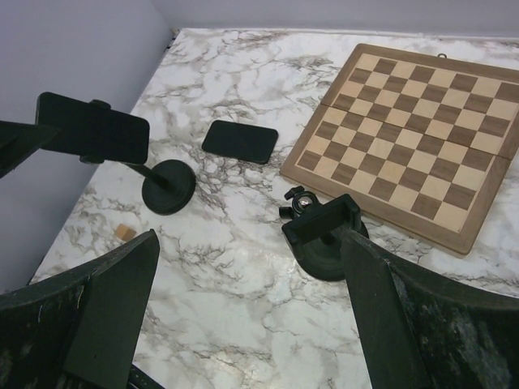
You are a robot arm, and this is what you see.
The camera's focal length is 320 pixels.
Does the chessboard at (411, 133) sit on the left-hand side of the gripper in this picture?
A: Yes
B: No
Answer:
B
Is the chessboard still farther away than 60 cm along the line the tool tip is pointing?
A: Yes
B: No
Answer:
B
